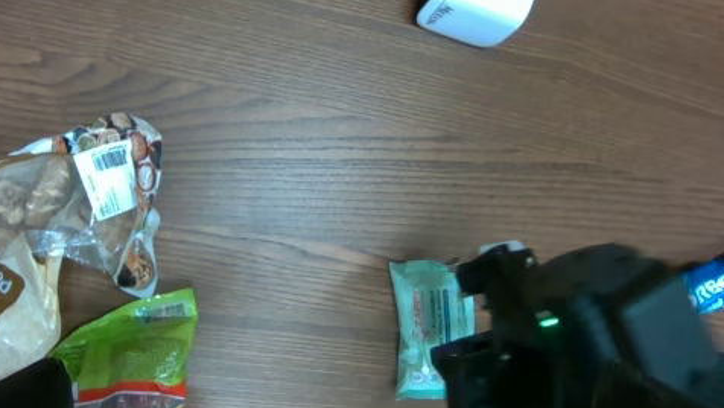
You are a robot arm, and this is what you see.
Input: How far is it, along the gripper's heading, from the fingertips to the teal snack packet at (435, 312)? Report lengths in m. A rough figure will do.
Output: 0.30
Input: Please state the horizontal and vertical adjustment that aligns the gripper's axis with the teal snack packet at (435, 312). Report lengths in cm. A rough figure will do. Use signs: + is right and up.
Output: (+10, -21)
